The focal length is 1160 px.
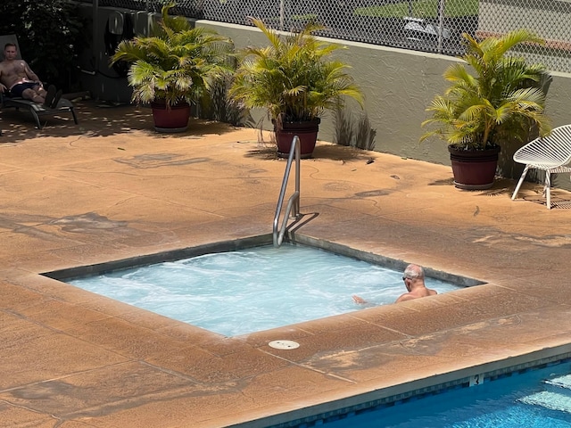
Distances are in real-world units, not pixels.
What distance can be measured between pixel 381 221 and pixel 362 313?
2996mm

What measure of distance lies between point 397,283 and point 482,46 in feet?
13.6

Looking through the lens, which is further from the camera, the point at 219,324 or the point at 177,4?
the point at 177,4

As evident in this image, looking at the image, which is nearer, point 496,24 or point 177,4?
point 496,24

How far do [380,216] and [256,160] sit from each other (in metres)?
3.16

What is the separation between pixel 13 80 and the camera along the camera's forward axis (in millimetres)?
17594

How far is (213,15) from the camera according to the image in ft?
57.7

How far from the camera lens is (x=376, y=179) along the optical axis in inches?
543

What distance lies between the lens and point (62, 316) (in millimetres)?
8781

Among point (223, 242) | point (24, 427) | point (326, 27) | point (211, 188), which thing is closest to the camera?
point (24, 427)

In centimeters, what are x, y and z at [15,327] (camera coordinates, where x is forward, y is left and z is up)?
(852, 198, -83)

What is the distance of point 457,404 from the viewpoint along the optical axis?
25.3 ft

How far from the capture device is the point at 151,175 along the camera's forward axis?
13984 millimetres

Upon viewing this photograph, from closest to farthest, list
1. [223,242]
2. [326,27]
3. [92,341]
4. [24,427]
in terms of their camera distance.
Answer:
[24,427] → [92,341] → [223,242] → [326,27]

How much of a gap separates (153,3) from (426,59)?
577cm

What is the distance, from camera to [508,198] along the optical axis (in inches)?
505

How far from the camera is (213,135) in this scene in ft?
54.5

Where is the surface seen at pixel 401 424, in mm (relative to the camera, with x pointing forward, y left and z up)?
(7445, -740, -1352)

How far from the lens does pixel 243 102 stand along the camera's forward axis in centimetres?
1574

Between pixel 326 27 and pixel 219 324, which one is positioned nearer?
pixel 219 324

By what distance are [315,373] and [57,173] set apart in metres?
7.31

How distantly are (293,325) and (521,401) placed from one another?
178 centimetres

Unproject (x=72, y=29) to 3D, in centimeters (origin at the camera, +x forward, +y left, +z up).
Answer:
(1923, 352, 305)
